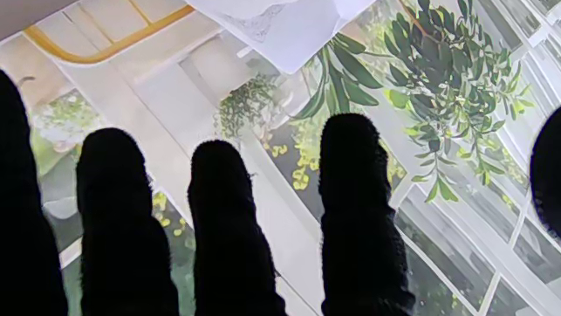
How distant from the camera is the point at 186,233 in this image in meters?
0.501

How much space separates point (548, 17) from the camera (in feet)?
3.528

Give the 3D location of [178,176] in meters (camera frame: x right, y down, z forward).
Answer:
(-0.112, 0.020, 0.514)

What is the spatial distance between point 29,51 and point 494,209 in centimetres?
68.0

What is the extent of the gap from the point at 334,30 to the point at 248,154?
9.20 inches

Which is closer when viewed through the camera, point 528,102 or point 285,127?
point 285,127

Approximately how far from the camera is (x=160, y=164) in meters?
0.508

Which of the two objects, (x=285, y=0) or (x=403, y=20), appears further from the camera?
(x=403, y=20)

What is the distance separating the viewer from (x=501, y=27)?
37.38 inches

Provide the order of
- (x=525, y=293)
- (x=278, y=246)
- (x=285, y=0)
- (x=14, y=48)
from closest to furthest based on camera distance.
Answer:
(x=14, y=48) < (x=278, y=246) < (x=285, y=0) < (x=525, y=293)

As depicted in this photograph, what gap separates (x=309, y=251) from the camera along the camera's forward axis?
1.890 feet

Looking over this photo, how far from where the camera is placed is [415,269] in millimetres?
644

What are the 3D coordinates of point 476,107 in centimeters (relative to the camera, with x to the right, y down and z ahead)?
(32.2, -8.5, 82.8)

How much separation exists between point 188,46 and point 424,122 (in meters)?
0.382

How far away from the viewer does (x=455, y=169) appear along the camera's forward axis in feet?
2.457

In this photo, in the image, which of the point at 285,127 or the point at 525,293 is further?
the point at 525,293

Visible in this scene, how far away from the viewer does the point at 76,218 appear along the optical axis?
44.9 centimetres

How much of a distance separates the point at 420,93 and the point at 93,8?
496 millimetres

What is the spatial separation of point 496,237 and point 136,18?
0.595 m

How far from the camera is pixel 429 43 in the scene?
31.59 inches

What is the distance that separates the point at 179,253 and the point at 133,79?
0.650 feet

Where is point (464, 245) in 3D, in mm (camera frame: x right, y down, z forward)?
(253, 121, 707)

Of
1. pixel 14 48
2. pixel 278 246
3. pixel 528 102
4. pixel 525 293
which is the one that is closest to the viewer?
pixel 14 48
